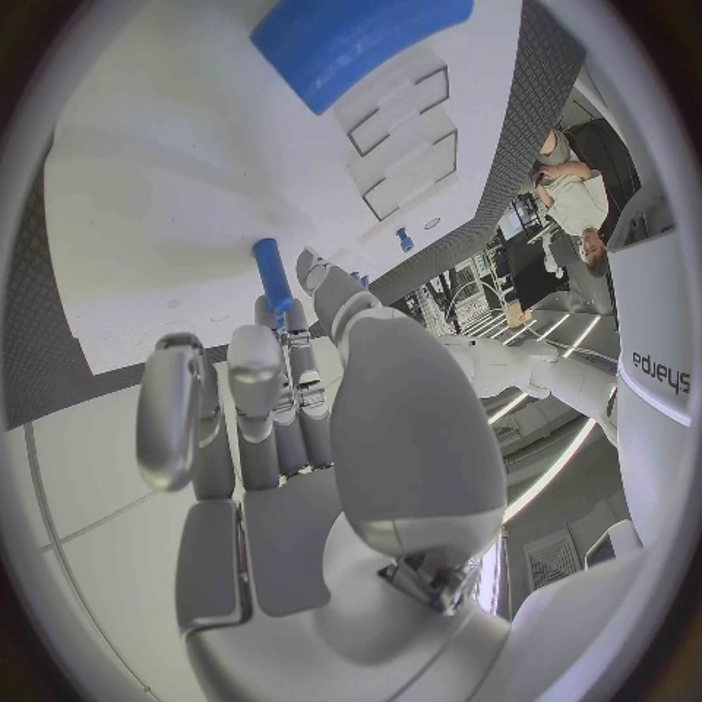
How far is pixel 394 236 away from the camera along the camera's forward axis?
0.688 ft

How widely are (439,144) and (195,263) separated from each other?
0.168m

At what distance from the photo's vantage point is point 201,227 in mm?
88

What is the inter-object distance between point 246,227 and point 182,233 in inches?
1.61

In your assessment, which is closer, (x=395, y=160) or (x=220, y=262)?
(x=395, y=160)

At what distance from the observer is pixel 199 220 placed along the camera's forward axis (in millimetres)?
83

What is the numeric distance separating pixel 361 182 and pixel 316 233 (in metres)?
0.060

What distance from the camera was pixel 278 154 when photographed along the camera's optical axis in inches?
3.06

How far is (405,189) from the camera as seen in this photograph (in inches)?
4.63

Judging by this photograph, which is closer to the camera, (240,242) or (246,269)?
(240,242)

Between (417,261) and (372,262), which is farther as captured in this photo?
(417,261)

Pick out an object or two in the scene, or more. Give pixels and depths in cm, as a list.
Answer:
- small blue cylindrical peg (272, 272): 11.6 cm

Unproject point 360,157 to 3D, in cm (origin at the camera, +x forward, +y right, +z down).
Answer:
(9.1, 1.0, -8.8)

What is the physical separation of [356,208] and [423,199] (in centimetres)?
7.4

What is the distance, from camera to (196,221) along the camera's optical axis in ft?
0.272

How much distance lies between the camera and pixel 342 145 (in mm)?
88

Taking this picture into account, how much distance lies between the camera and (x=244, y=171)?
0.253 ft

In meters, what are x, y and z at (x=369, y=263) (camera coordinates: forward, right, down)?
(0.256, 0.035, -0.094)
